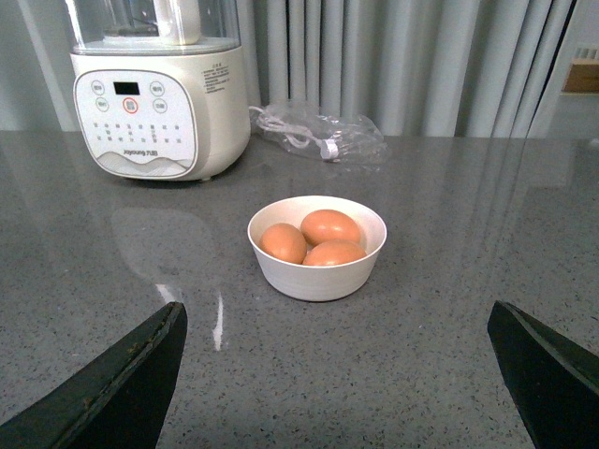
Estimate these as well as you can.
Point (502, 20) appears at a camera distance of 60.5 centimeters.
The straight-line distance between point (261, 207) and point (132, 101) is 19.4 centimeters.
From where the picture was taken, point (102, 51) is about 42.4 centimeters away.
The depth of point (126, 299) is 31.2 centimeters.
The distance between the lens and point (355, 164) is 58.4 centimeters.
Seen from the camera, point (132, 101) lies at a depth of 43.2 centimeters.
The distance between the lens and point (524, 410) is 8.7 centimeters.
The distance between the lens and point (261, 207) is 45.7 centimeters.
